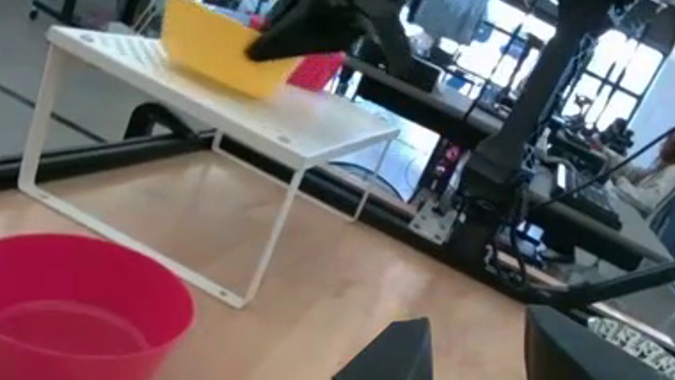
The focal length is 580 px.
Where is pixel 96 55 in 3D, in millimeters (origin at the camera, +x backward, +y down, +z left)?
(-454, -97, 173)

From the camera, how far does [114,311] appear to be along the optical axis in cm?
38.9

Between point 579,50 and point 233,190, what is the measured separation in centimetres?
43.8

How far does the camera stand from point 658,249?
1117 mm

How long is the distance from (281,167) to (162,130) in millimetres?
150

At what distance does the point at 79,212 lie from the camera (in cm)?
50.2

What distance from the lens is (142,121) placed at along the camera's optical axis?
732mm

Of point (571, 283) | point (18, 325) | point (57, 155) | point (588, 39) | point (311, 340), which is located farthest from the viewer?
point (571, 283)

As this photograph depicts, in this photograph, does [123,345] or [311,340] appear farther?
[311,340]

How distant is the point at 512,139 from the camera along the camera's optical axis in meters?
0.707

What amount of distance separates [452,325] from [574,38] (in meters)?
0.367

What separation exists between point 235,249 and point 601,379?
19.76 inches

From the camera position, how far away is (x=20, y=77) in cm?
281.0

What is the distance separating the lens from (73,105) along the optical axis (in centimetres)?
270.1

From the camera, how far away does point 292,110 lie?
1.741 ft

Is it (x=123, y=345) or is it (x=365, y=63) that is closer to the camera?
(x=123, y=345)

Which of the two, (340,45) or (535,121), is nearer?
(340,45)

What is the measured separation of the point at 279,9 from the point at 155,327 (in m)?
0.251

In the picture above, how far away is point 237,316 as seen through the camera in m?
0.450

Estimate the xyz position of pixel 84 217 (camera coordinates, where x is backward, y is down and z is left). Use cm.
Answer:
(-49.6, 2.3, 20.2)

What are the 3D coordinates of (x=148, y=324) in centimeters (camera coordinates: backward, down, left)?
(-38.2, 8.6, 11.9)

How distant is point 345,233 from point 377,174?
0.698 ft

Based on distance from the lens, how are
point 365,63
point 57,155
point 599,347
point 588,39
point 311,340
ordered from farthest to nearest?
point 365,63, point 588,39, point 57,155, point 311,340, point 599,347
